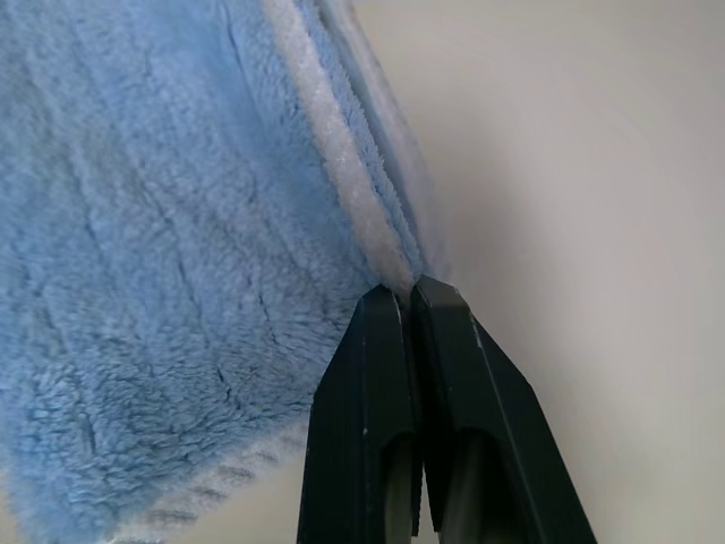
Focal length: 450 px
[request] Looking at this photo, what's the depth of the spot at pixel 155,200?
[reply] 0.09 m
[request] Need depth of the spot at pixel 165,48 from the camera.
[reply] 0.10 m
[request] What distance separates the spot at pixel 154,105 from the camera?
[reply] 0.10 m
